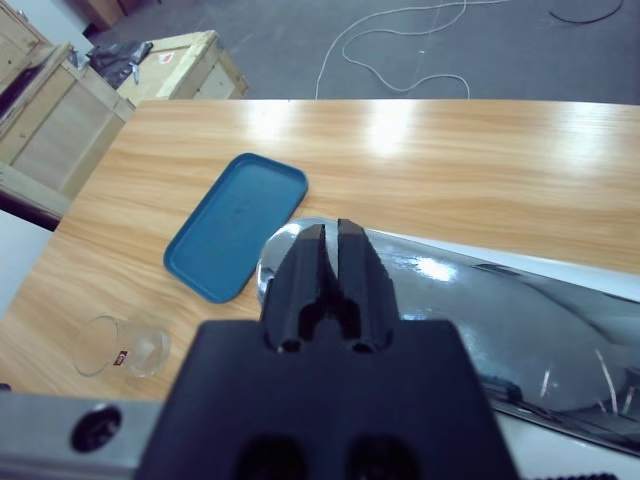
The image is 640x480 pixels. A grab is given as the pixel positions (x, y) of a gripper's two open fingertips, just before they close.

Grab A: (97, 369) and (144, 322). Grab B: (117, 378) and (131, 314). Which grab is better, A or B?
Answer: B

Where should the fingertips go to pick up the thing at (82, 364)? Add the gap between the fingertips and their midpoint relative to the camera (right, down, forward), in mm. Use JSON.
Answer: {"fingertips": [[109, 383], [126, 313]], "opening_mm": 90, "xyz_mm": [-277, 124, 390]}

